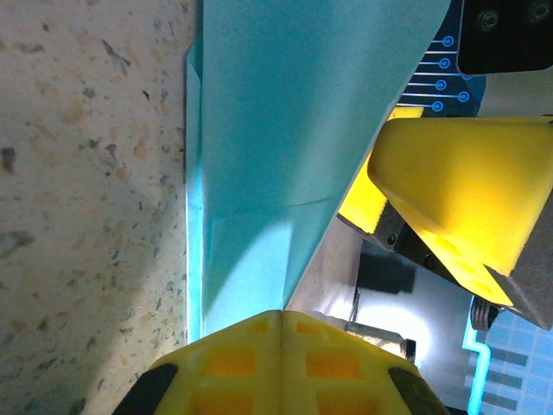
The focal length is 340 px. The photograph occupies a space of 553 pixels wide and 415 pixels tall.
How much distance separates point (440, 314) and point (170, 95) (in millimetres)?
668

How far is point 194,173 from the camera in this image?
8.8 centimetres

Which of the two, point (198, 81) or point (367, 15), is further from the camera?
point (367, 15)

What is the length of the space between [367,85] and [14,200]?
10.1cm

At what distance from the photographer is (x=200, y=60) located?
0.082 meters

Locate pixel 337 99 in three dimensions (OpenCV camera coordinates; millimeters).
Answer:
(20, -35, 109)

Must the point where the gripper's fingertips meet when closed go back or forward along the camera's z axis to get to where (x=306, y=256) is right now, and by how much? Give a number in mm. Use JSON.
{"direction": "forward", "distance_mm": 25}

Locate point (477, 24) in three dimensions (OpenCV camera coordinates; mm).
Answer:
(84, -76, 139)

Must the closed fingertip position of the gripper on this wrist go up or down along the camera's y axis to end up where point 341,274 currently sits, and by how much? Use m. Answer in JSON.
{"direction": "down", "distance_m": 0.045}

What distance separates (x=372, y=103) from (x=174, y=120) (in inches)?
2.69

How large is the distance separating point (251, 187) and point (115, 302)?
51mm

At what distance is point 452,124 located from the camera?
3.01 inches

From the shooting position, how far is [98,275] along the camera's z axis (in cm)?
6.4

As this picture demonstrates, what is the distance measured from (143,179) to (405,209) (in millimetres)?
62

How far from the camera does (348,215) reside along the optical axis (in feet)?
0.469

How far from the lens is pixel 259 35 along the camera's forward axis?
9.2 centimetres

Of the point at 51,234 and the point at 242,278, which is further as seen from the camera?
the point at 242,278

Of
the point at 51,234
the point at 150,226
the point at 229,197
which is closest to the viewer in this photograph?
the point at 51,234

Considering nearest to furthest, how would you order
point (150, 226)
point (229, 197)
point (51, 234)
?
point (51, 234), point (150, 226), point (229, 197)

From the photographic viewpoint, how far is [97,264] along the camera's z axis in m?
0.063

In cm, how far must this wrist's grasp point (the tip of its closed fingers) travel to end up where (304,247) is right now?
3.2

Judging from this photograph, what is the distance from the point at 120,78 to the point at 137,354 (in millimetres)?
60

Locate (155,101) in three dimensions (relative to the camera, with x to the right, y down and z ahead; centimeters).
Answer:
(-2.6, -2.2, 7.1)

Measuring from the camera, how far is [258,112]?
0.327 feet

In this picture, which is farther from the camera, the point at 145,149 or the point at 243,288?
the point at 243,288

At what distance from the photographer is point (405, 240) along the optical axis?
0.156 m

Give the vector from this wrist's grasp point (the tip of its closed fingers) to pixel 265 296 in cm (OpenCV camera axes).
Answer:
(-0.5, -0.3, 2.3)
